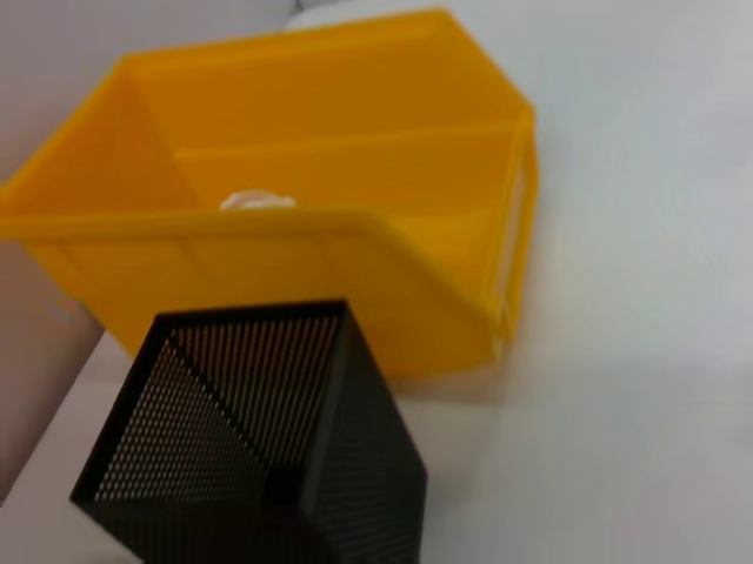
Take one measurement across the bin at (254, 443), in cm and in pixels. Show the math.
True size ≈ 10.9 cm
Edge pixels: (101, 432), (407, 432)
Size in pixels = 407 - 101 = 306 px
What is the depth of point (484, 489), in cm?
29.0
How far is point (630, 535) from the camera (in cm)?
26.1
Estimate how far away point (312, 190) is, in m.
0.416
